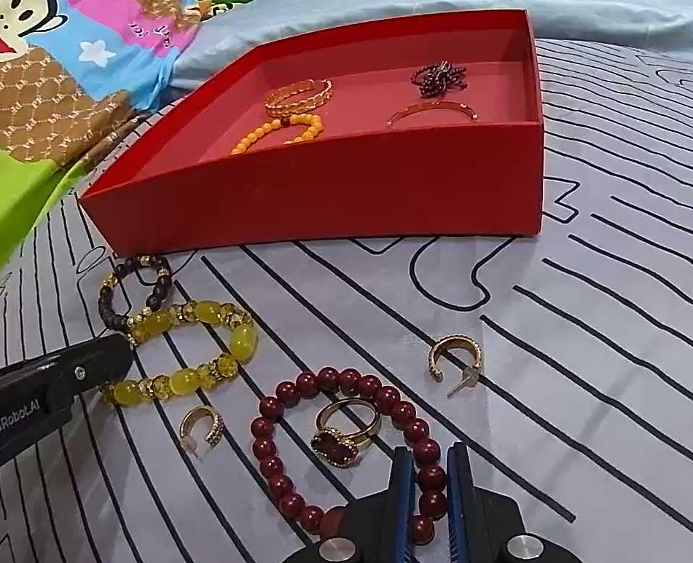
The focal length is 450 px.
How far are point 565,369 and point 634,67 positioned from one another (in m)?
0.32

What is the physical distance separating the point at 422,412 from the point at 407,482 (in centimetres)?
4.4

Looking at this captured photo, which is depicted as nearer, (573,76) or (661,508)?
(661,508)

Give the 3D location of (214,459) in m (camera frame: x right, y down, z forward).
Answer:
(-0.048, 0.059, 0.145)

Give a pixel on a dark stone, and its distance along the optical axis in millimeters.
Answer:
(346,438), 134 millimeters

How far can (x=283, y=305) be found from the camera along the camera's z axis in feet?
0.61

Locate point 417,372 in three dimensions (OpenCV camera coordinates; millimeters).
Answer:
(23, 30, 145)

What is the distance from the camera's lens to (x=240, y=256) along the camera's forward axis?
0.22 metres

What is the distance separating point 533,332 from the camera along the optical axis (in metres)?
0.14

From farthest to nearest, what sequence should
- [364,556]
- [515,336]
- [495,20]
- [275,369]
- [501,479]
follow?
[495,20] > [275,369] > [515,336] > [501,479] > [364,556]

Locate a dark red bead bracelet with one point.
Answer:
(266, 445)

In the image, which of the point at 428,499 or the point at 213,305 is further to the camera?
the point at 213,305

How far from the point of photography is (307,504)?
124 millimetres

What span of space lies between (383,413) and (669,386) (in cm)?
9.3

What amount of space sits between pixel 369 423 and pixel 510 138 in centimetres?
10.7

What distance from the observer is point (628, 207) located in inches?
6.77

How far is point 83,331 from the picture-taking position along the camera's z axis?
22.5cm

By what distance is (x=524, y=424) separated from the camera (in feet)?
0.40

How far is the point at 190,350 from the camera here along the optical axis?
186mm
